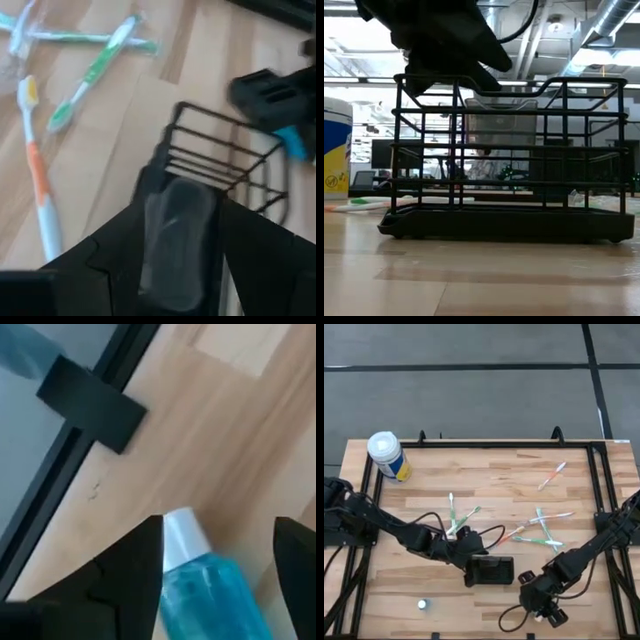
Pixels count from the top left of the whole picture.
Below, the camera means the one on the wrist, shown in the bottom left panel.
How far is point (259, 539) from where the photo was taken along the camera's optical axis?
14.0 cm

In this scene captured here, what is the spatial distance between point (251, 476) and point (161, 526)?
6.0cm

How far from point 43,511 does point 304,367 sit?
138mm

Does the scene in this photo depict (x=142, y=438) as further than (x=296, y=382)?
Yes

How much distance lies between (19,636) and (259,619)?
0.108m

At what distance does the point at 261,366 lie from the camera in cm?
14.3

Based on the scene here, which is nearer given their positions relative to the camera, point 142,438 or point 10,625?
point 10,625

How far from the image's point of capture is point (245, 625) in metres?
0.122

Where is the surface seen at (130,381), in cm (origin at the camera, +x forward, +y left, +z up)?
(16.8, 1.3, 4.7)

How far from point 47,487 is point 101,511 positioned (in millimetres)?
34

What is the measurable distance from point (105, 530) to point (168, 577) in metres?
0.049

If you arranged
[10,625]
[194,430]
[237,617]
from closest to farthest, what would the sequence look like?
[10,625] → [237,617] → [194,430]

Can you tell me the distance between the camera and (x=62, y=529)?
0.178m

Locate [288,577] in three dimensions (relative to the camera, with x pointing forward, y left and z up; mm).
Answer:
(90, -34, -25)

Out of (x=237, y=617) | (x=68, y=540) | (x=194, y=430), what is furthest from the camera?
(x=68, y=540)

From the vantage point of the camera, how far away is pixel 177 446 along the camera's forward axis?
0.513 ft

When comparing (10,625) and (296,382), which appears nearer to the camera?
(10,625)

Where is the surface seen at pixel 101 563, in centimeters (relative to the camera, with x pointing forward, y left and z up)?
(7.5, 1.1, -1.7)

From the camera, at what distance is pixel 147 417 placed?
16.3cm

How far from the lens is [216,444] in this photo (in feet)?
0.489

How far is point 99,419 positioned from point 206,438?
0.050 m

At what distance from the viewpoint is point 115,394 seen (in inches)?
6.41

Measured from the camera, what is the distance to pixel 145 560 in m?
0.080
